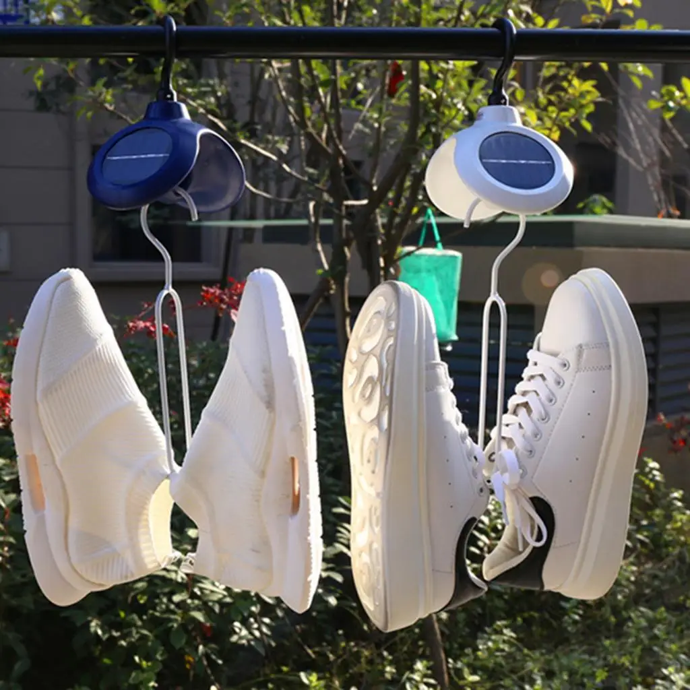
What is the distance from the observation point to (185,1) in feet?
10.2

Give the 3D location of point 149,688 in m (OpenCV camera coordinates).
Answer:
(-0.45, 0.79, 2.51)

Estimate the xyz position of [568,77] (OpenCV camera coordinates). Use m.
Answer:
(0.70, -0.84, 3.41)

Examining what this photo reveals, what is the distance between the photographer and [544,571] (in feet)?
3.94

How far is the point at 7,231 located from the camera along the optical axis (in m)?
7.33

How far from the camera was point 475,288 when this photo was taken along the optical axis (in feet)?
14.2

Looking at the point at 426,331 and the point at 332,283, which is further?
the point at 332,283

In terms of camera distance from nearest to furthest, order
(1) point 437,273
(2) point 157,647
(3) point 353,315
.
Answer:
(2) point 157,647
(1) point 437,273
(3) point 353,315

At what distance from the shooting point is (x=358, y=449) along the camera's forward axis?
47.2 inches

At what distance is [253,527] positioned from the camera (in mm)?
1096

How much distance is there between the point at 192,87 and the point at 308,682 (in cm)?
182

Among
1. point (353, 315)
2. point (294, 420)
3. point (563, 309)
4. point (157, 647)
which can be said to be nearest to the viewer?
point (294, 420)

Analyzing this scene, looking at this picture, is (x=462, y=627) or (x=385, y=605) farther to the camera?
(x=462, y=627)

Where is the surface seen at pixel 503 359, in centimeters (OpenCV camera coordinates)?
(18, 2, 121)

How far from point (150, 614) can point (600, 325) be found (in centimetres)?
179

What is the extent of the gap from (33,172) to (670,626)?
18.4 feet

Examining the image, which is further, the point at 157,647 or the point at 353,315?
the point at 353,315

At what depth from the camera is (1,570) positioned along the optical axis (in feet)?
8.27

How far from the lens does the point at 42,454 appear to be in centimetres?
112

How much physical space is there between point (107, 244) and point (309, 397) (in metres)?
7.01

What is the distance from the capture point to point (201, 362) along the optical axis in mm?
3738

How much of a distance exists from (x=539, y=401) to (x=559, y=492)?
0.40ft

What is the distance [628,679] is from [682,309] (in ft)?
8.40
